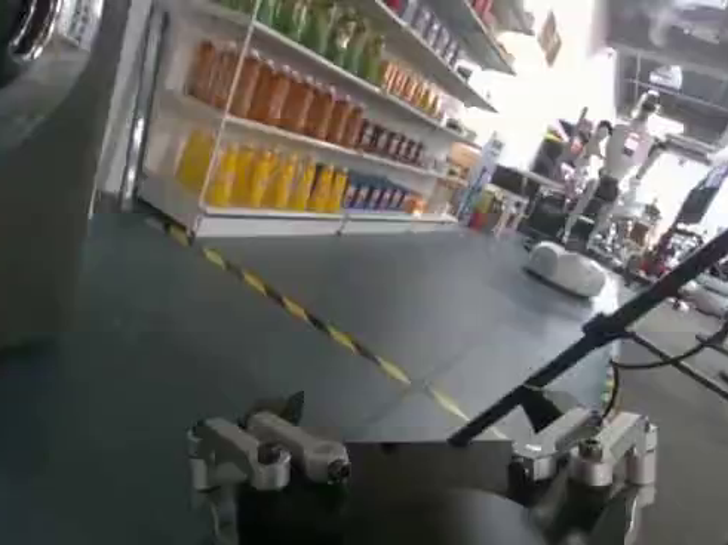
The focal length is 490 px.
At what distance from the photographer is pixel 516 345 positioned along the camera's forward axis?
2.06 meters

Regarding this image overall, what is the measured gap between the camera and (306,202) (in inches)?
95.77

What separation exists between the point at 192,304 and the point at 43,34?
31.67 inches

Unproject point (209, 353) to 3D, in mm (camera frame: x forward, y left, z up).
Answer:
(1120, 345, -181)

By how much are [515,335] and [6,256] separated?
6.295 feet

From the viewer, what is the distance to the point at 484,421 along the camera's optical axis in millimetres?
740

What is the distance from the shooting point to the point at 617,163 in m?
3.40

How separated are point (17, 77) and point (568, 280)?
365.5 centimetres

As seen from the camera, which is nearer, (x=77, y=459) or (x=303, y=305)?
(x=77, y=459)

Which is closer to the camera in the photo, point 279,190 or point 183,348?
point 183,348

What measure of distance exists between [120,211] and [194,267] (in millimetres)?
477

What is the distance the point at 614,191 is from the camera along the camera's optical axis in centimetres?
348.1

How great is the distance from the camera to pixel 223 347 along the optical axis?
3.842ft

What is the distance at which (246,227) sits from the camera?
2.12 m

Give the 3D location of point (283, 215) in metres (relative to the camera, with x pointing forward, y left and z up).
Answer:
(2.309, 0.369, 0.264)

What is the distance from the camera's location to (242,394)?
1.01 m
